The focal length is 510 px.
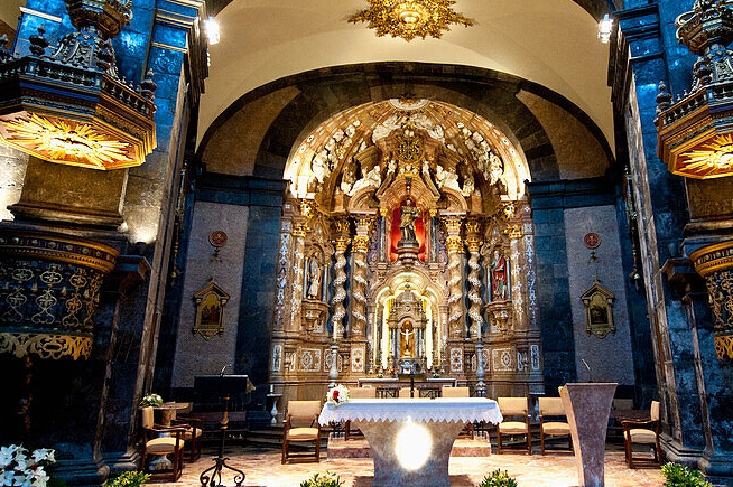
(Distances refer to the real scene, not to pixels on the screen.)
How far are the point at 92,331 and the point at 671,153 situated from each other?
5.69 metres

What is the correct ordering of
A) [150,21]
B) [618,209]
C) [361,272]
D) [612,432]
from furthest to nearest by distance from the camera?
[361,272] > [618,209] > [612,432] > [150,21]

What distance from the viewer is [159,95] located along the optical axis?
6.39m

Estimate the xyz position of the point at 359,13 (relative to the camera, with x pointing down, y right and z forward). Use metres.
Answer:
(-4.73, -0.09, 10.61)

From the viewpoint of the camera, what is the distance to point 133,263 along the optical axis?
17.3ft

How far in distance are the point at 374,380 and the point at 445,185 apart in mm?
6026

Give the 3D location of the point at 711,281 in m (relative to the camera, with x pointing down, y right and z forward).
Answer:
(0.36, 3.19, 4.39)

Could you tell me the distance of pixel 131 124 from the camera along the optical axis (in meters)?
5.12

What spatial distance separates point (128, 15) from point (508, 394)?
9.89m

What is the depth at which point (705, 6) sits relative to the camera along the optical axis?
190 inches

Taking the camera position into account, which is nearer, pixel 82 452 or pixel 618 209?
pixel 82 452

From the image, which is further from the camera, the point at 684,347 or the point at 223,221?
the point at 223,221

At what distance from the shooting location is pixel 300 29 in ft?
35.6

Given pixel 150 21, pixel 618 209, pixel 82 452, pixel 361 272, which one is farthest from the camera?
pixel 361 272

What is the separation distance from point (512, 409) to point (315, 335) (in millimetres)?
6044

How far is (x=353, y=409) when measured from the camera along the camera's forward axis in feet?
17.1

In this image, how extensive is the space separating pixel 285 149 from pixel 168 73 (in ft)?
19.4

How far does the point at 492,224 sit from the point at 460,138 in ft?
8.09

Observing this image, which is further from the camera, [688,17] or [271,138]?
[271,138]

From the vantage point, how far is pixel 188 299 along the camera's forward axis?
436 inches

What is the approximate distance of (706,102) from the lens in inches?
172

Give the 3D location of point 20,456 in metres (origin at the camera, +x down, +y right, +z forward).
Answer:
(1.67, -2.67, 4.35)

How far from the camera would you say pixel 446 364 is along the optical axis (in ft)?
43.0
